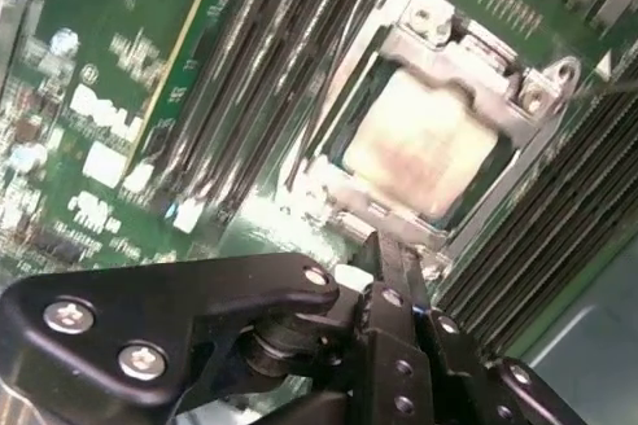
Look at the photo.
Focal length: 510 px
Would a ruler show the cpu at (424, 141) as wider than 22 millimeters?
yes

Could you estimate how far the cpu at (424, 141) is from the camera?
The cpu at (424, 141) has a depth from the camera of 180 millimeters.

